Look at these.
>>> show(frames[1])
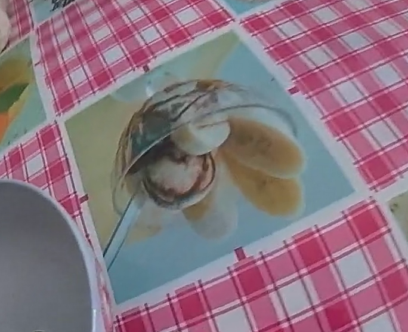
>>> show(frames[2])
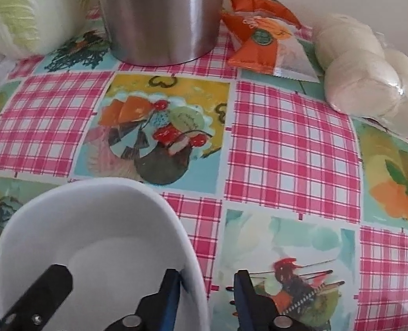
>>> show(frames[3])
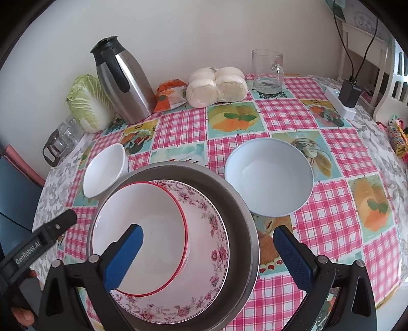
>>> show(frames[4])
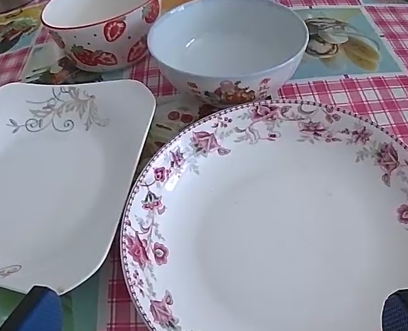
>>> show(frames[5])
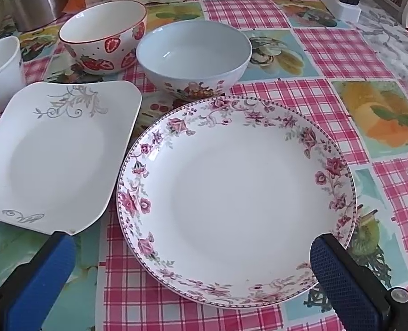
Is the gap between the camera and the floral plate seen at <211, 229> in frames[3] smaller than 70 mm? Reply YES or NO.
NO
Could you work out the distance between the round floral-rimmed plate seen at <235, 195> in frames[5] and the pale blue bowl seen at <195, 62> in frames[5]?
152 mm
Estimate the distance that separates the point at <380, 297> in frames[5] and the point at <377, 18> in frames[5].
563 mm
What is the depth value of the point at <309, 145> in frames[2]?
195 mm
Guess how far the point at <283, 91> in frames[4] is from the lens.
294 mm
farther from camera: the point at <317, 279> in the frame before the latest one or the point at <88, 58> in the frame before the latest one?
the point at <88, 58> in the frame before the latest one
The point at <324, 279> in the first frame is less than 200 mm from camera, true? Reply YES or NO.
YES
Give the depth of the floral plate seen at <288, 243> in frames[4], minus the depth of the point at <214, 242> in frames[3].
47 mm
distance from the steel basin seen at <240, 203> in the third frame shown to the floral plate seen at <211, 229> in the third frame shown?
44 mm
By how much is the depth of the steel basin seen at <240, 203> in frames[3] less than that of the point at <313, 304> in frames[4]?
26 mm
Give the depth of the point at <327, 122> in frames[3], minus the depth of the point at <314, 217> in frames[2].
91 mm
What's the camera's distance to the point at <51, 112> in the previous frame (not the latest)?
292 mm
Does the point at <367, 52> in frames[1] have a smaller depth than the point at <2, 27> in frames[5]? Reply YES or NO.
YES
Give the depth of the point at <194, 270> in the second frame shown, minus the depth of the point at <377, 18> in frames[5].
-332 mm
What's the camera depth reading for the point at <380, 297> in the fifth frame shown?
64 mm
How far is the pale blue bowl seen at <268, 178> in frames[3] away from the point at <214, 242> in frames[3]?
112 mm
